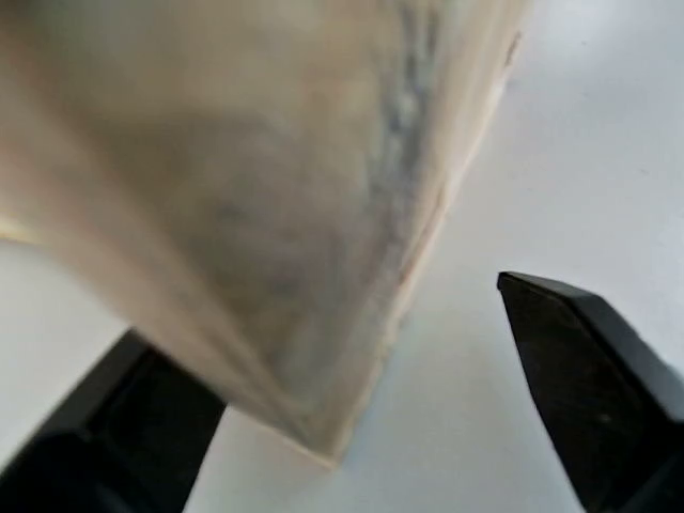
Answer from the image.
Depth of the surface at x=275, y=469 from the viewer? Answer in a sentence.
In this image, the depth of the surface at x=275, y=469 is roughly 90 mm.
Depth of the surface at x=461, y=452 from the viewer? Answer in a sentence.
In this image, the depth of the surface at x=461, y=452 is roughly 92 mm.
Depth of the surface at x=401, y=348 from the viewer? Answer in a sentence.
In this image, the depth of the surface at x=401, y=348 is roughly 107 mm.
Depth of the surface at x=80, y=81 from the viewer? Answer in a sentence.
In this image, the depth of the surface at x=80, y=81 is roughly 66 mm.
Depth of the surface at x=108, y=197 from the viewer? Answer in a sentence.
In this image, the depth of the surface at x=108, y=197 is roughly 72 mm.
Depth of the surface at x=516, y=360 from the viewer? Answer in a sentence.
In this image, the depth of the surface at x=516, y=360 is roughly 106 mm.
